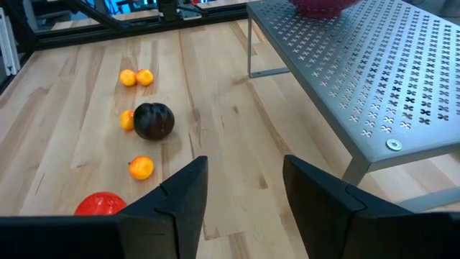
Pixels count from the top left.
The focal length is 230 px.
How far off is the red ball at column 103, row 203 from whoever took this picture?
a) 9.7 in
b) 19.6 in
a
